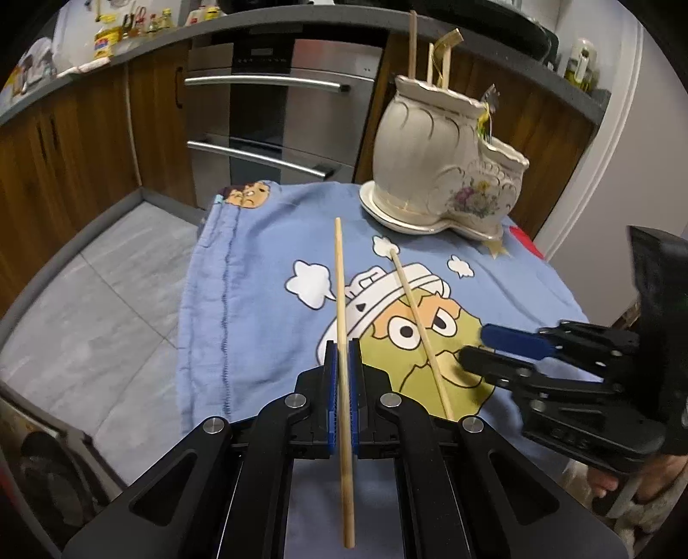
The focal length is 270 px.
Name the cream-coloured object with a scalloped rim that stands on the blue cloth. A ceramic pot or utensil holder
Is it pixel (316, 356) or pixel (252, 277) that's farther from the camera? Pixel (252, 277)
Given pixel (170, 192) and the painted flower near (466, 197), return the one farther from the camera. Pixel (170, 192)
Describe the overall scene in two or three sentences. A black gripper holds a thin wooden stick above a blue cloth printed with a cartoon character, in a kitchen with wooden cabinets and a grey floor. A second stick lies on the cloth near a cream ceramic pot, and another black gripper with a hand behind it reaches in from the right.
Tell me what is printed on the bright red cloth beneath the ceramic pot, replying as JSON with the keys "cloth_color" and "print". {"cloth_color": "mostly blue, not bright red", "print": "a cartoon character's face and white cloud-like shapes"}
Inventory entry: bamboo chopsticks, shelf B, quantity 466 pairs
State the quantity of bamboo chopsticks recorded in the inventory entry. 466 pairs
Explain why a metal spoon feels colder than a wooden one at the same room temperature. Metal conducts heat away from your hand faster than wood does.
